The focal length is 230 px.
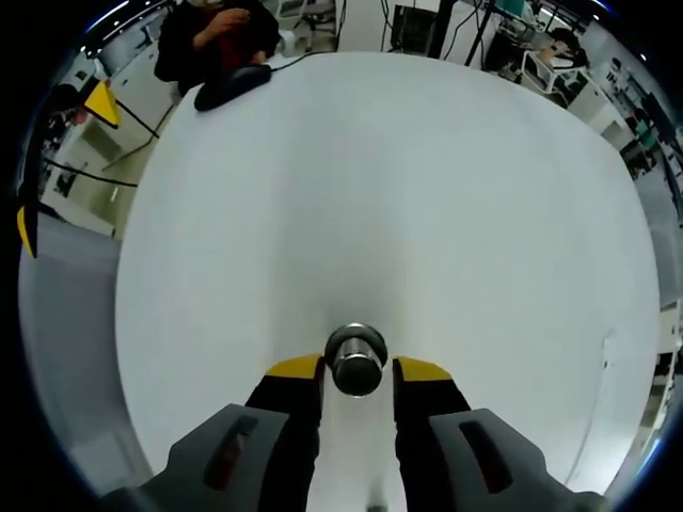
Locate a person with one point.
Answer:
(219, 32)

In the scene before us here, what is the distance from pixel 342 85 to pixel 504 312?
0.279 metres

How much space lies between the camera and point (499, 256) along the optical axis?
15.3cm

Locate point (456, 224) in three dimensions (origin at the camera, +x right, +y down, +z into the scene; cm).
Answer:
(8.2, -2.8, 15.9)

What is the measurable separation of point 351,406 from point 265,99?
0.308 meters

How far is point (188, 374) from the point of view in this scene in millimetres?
129

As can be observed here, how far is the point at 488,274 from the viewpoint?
149 mm

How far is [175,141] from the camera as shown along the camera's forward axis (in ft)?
0.628

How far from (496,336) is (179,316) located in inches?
9.73

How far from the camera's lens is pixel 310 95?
7.83 inches

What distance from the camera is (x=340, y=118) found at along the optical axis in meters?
0.187

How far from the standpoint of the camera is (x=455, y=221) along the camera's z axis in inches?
6.28

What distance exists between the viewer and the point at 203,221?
0.528 feet

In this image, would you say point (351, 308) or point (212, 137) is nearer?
point (351, 308)

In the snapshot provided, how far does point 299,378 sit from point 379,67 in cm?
33.8

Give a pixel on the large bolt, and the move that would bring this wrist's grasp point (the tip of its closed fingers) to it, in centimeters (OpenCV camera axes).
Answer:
[358,362], offset (-0.1, -2.5, -4.9)

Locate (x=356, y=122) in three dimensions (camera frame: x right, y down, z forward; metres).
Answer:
(0.007, -0.131, 0.186)

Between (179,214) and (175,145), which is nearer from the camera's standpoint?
(179,214)

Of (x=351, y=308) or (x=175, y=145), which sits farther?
(x=175, y=145)
